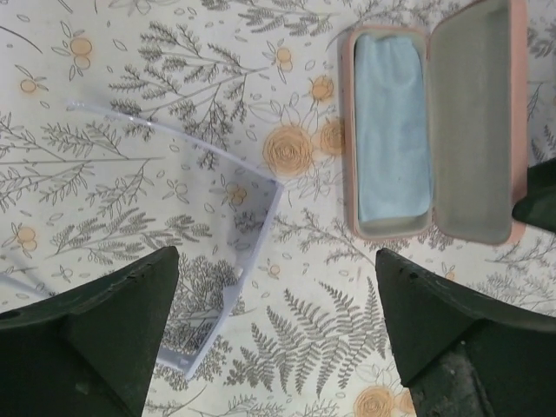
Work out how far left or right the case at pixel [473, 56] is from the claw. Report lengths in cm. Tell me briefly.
About 13.5 centimeters to the right.

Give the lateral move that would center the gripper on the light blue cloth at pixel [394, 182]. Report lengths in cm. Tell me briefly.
Roughly 9.7 centimeters to the right.

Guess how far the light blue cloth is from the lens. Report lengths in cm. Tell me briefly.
Approximately 28.1 centimeters.

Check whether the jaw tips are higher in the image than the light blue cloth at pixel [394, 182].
No.

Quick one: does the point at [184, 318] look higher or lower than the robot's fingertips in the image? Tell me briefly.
The point at [184, 318] is lower in the image.

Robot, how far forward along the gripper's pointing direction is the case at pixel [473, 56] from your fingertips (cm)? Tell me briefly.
Around 15.0 centimeters to go.

